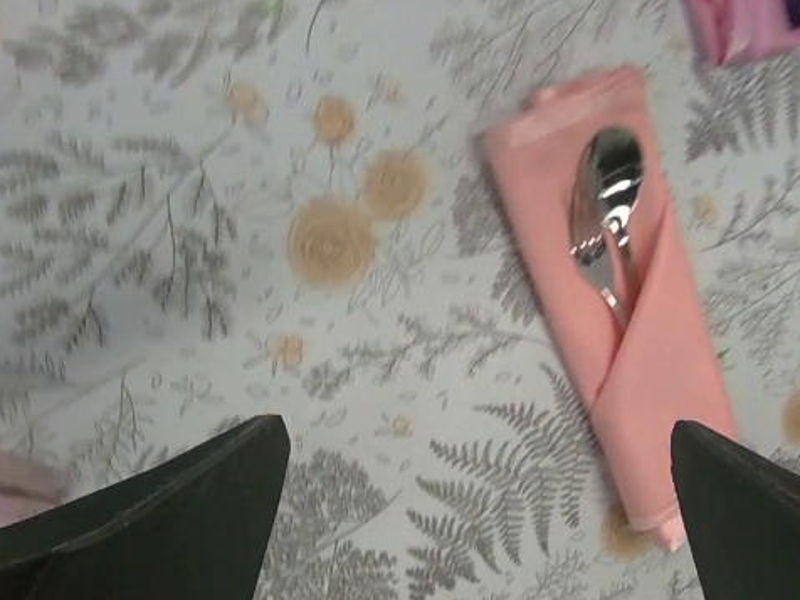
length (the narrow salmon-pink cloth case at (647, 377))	9.9 inches
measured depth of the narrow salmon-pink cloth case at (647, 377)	14.2 inches
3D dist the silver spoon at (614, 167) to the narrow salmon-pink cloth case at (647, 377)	4.5 inches
